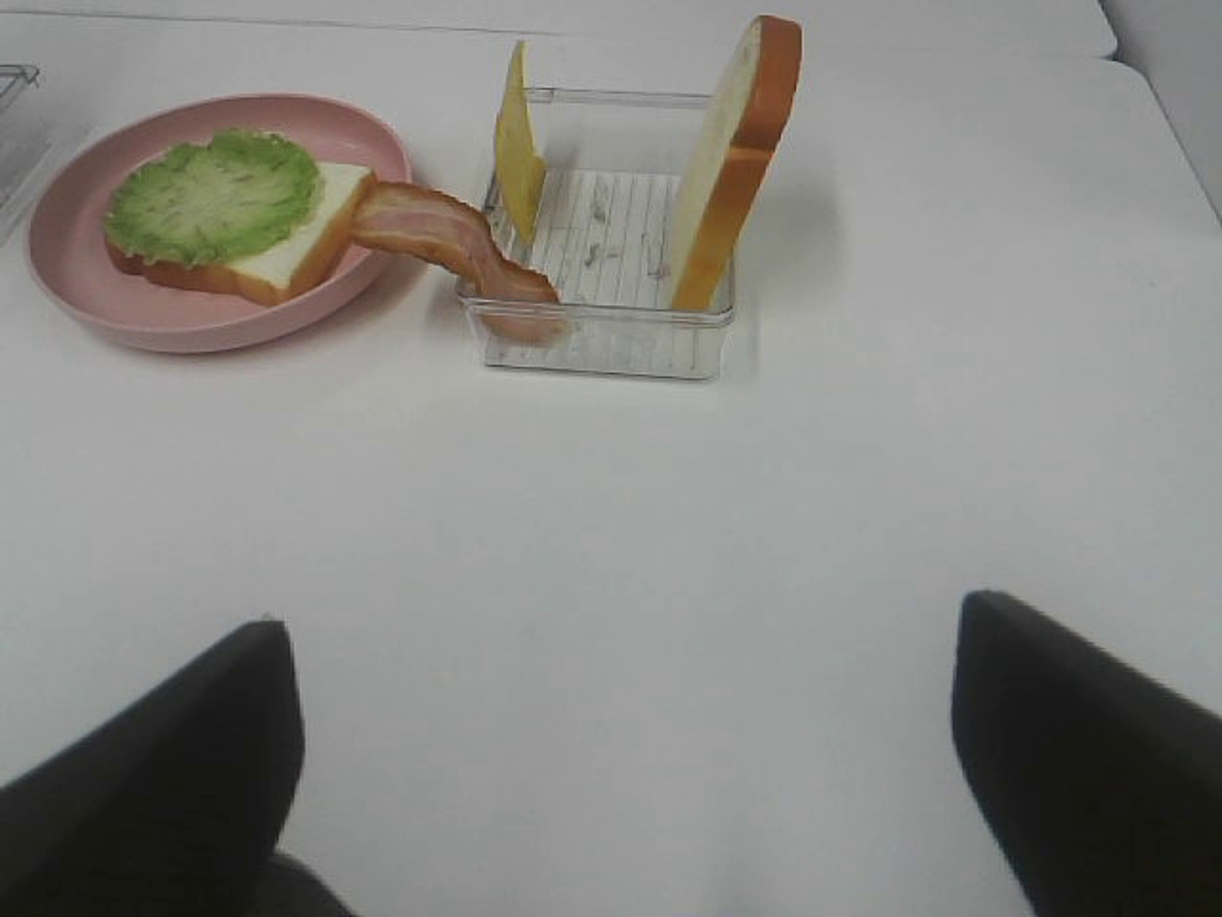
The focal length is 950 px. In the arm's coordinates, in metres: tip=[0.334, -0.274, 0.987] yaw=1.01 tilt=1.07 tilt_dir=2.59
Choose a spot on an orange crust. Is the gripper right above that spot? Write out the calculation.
Orange crust: pixel (774, 86)
Where the gripper would land: below the picture
Error right in the picture ~ 0.073 m
Error up in the picture ~ 0.315 m
Picture right, in the arm's axes = (cos(yaw), sin(yaw)) = (cos(1.01), sin(1.01)) = (0.532, 0.847)
Picture up, in the arm's axes = (-sin(yaw), cos(yaw)) = (-0.847, 0.532)
Move = error right * picture right + error up * picture up = 0.073 * (0.532, 0.847) + 0.315 * (-0.847, 0.532) = (-0.228, 0.229) m
New position = tip + move = (0.334, -0.274) + (-0.228, 0.229) = (0.106, -0.045) m
Distance to move = sqrt((-0.228)**2 + 0.229**2) = 0.323 m
Lined up (within 0.02 m)? 0.323 >= 0.02, so no
